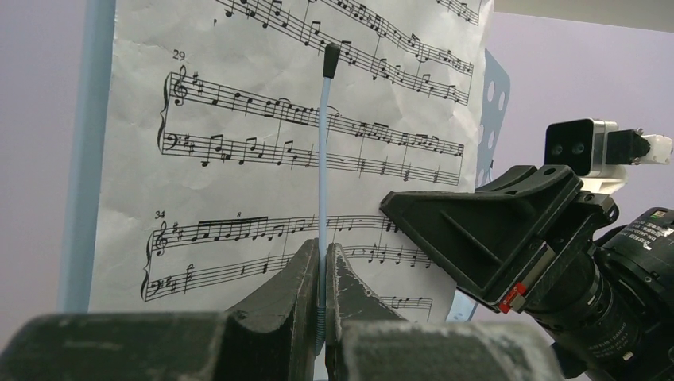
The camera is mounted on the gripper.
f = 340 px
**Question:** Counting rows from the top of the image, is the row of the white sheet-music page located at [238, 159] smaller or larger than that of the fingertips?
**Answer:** The row number is smaller for the white sheet-music page located at [238, 159].

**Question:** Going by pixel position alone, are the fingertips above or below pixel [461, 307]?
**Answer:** The fingertips appear above pixel [461, 307] in the photo.

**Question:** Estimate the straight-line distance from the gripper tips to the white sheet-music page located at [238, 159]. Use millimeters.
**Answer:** Distance is 52 mm.

